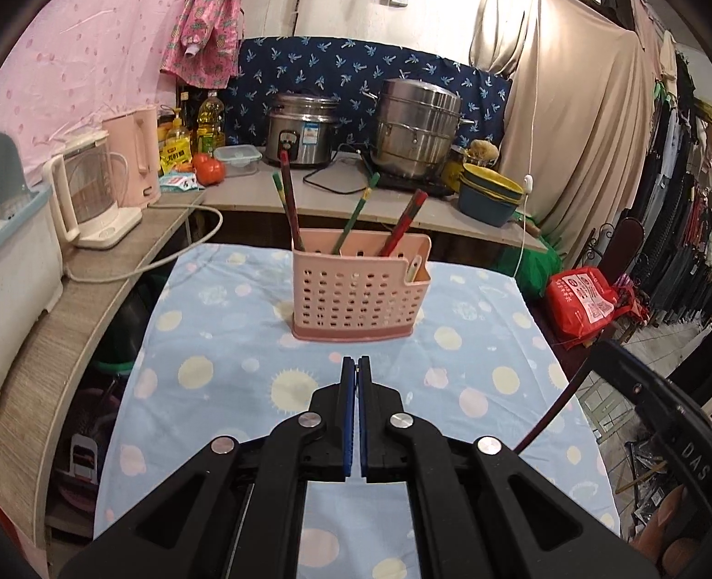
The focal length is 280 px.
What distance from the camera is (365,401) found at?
91 millimetres

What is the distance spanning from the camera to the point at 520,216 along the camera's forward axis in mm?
939

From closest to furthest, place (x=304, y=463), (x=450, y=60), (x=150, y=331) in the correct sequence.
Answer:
(x=304, y=463) < (x=150, y=331) < (x=450, y=60)

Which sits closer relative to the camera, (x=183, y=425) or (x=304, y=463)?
(x=304, y=463)

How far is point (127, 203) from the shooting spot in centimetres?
47.1

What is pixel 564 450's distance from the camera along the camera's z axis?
286 millimetres

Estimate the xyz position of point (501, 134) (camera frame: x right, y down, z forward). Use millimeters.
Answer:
(634, -676, 974)

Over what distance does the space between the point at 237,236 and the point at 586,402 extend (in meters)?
1.796

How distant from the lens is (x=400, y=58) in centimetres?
85.3

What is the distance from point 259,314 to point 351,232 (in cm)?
19.3

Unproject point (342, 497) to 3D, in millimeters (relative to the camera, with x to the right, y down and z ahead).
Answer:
(-14, 219, 238)

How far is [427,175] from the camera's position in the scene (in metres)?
0.870

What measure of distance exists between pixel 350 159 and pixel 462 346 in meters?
0.941

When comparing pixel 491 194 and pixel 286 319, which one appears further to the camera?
pixel 491 194

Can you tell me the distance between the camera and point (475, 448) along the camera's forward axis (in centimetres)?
6.2

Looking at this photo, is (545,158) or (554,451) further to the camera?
(545,158)

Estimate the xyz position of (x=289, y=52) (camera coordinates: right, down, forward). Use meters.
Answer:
(-0.267, -0.943, 0.807)

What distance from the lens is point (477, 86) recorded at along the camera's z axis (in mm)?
900

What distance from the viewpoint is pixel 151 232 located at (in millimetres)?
445

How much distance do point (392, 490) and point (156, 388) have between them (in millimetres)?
318

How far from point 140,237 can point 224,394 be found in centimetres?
36.6

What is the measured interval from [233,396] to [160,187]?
0.627 metres

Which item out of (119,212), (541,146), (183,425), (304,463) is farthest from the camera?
(541,146)
